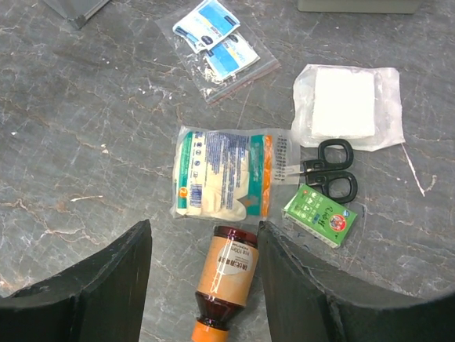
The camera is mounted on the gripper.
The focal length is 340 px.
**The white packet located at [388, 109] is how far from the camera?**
Its depth is about 13.6 in.

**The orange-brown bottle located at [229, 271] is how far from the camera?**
Its depth is about 10.9 in.

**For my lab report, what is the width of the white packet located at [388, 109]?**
Just about 4.3 in.

